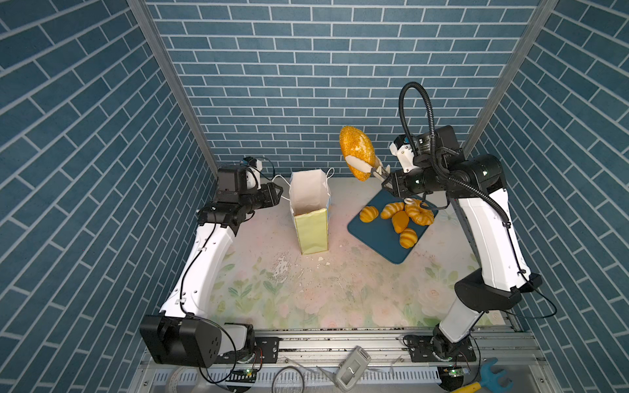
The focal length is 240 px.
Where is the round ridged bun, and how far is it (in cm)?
(368, 214), 104.7 cm
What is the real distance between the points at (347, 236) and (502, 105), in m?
0.79
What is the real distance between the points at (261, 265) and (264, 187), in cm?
40.6
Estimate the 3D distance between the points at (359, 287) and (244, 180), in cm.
57.2
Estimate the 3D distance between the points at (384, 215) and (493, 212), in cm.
65.9
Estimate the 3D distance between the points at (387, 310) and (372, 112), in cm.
76.6
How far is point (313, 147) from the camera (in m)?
1.14
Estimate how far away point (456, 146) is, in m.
0.47
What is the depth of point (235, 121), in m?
1.04
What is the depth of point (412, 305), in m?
0.85
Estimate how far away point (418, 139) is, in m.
0.49
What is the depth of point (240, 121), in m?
1.04
